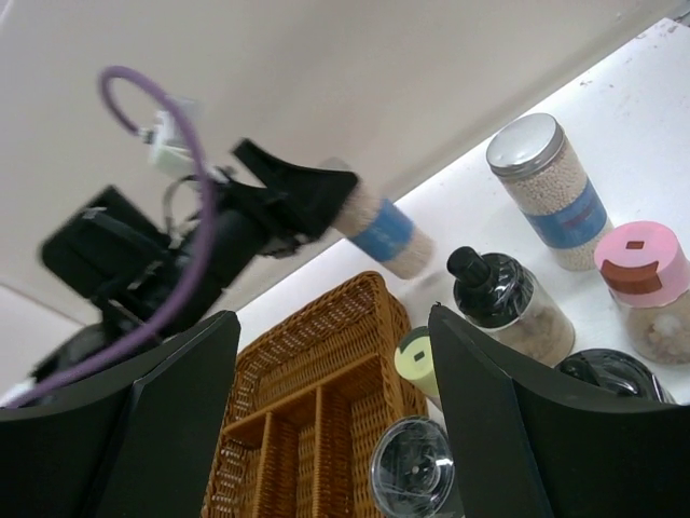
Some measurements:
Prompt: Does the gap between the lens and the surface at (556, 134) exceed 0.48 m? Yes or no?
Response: No

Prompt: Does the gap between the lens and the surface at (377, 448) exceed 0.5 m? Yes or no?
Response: No

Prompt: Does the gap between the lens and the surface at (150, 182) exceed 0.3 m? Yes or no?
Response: Yes

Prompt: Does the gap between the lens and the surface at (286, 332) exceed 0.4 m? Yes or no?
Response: Yes

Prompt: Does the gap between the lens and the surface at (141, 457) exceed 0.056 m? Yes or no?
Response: Yes

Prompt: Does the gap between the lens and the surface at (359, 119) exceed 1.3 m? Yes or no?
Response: No

